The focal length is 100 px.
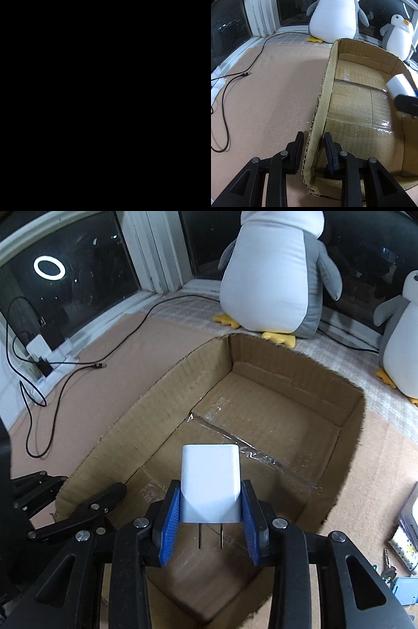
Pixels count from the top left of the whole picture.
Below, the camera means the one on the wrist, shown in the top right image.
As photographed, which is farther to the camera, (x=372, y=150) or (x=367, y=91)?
(x=367, y=91)

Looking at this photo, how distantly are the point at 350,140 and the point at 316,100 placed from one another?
0.277 feet

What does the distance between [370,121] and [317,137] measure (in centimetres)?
9.6

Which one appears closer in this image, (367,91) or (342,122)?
(342,122)

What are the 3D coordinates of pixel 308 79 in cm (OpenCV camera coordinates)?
(-1.1, -4.8, 19.1)

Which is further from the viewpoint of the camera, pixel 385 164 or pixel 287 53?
pixel 287 53

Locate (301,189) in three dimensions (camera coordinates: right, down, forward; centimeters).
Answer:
(-1.7, 11.4, 9.3)

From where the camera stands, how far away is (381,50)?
6.49 inches

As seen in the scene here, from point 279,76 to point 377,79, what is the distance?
22.0 centimetres

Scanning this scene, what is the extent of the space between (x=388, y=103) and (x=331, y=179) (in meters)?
0.172

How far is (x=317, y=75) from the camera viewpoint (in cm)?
19.8

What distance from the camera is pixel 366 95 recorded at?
0.167 metres

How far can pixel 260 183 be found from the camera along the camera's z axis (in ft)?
0.148

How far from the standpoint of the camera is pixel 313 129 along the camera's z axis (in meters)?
0.080

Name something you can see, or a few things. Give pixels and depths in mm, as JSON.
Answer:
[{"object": "brown floor", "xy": [265, 99], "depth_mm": 169}]

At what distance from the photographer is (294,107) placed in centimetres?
15.9

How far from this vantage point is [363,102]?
158 millimetres

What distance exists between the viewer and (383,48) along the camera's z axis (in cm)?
27.6
